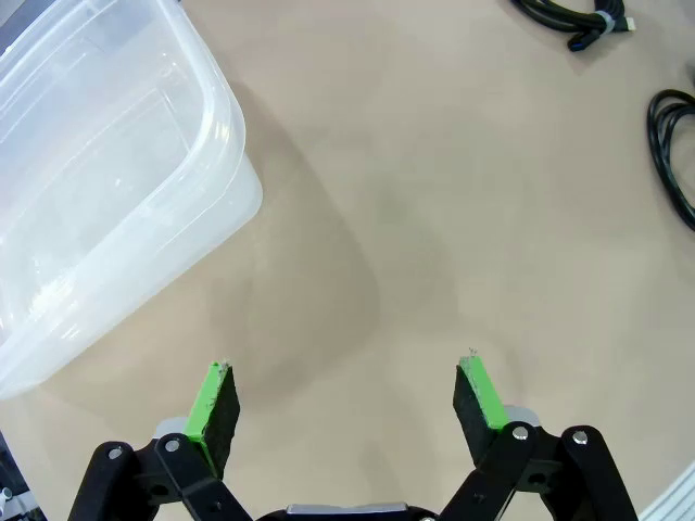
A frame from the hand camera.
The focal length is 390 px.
distance from camera to pixel x=551, y=469?
Options: 6 cm | 9 cm
9 cm
Could you estimate how far pixel x=118, y=369 is from the camera?
Options: 78 cm | 45 cm | 26 cm | 15 cm
26 cm
How far from the camera would you say pixel x=558, y=288 is?
Options: 23 cm | 16 cm
23 cm
At what distance from the camera does pixel x=452, y=179 appear?
Options: 52 cm | 110 cm | 25 cm | 12 cm
25 cm
Which object lies further away from the lens, pixel x=199, y=436 or pixel x=544, y=203?
Options: pixel x=544, y=203 | pixel x=199, y=436
pixel x=544, y=203
Say the depth of pixel x=397, y=15.
Options: 147 cm | 83 cm | 26 cm | 47 cm
26 cm
